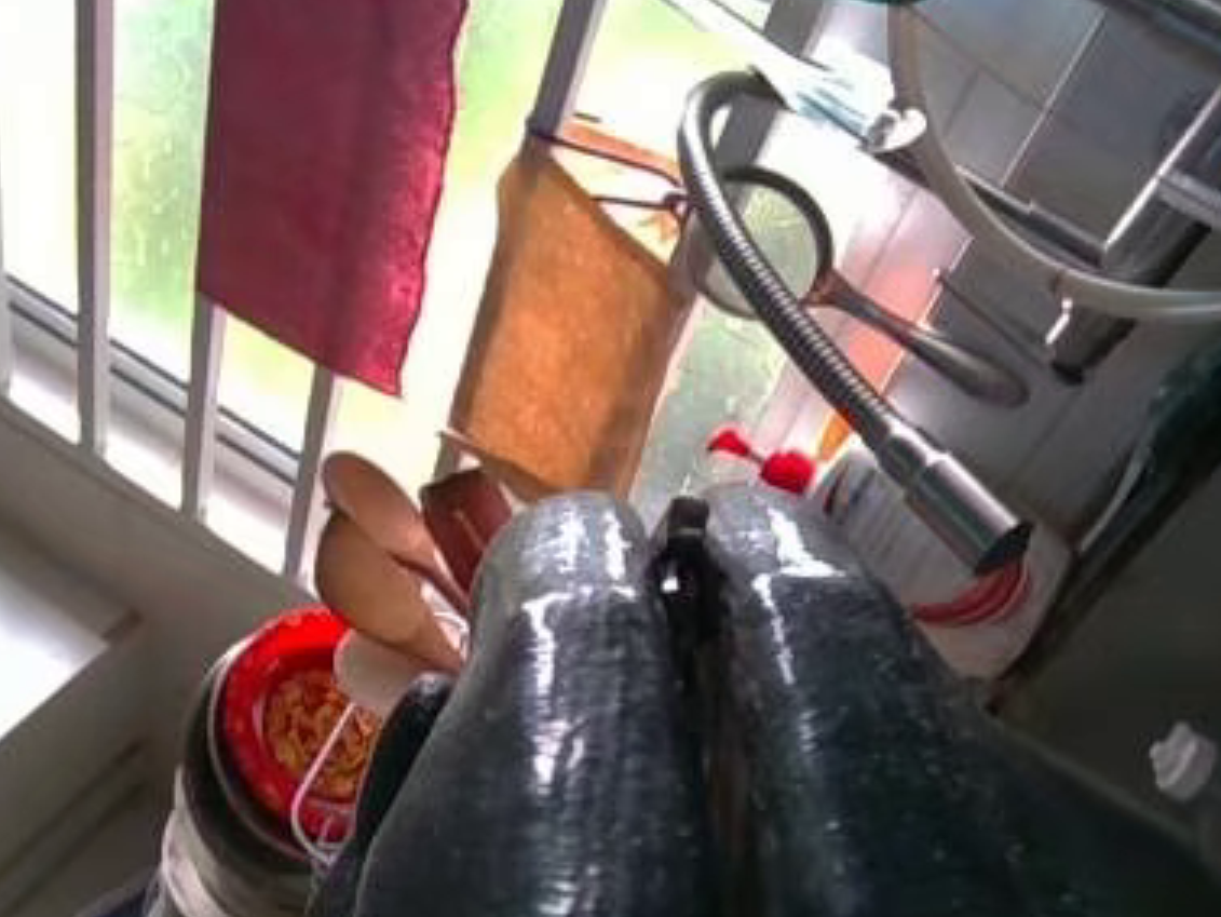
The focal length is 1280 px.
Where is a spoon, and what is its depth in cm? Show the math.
Pixel: (364, 490)
Edge pixels: (325, 458), (451, 570)
Span in pixels = √((451 - 325)² + (570 - 458)²) = 169 px
Actual span ≈ 10.5 cm
Depth = focal length · actual span / span in pixels = 1280 · 10.5 / 169 = 79.5 cm
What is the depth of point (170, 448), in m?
1.030
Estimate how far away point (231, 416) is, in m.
1.001
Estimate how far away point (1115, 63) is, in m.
0.496
